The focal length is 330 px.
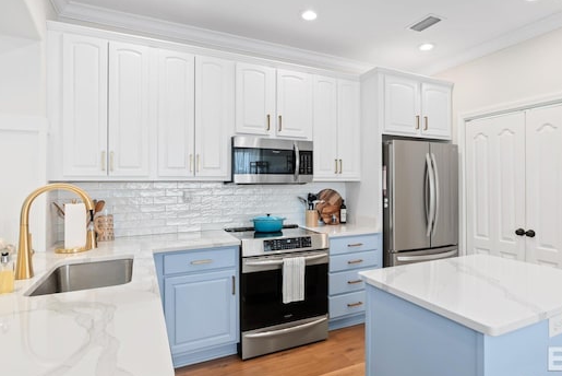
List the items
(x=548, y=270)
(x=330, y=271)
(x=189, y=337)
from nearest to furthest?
(x=548, y=270) → (x=189, y=337) → (x=330, y=271)

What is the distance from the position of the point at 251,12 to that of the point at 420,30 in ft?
5.11

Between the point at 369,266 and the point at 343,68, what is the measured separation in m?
2.22

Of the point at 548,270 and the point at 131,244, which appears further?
the point at 131,244

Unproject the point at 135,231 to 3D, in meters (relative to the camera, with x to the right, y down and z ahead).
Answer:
(-1.23, 0.37, 2.99)

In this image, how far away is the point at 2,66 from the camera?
88.1 inches

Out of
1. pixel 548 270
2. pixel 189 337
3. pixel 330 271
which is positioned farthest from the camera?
pixel 330 271

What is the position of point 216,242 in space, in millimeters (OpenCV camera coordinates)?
(-483, 411, 2605)

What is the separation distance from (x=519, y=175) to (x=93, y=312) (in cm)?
337

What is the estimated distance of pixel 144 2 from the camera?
106 inches

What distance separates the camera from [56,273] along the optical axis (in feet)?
6.24

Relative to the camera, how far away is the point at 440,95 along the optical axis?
11.7ft

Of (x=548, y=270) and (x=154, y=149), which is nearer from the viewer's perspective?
(x=548, y=270)

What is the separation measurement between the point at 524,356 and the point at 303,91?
8.91ft

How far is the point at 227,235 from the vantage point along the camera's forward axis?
114 inches

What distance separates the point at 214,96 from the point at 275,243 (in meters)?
1.36

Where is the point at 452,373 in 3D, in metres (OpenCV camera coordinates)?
(0.63, 0.68, 1.19)

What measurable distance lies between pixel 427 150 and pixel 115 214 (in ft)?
9.69

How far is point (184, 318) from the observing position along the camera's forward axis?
2.53 metres

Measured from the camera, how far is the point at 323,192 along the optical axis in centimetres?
366

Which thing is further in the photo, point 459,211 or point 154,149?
point 459,211

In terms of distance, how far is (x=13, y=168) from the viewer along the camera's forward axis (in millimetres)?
2227

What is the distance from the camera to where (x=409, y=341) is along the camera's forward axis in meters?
1.38
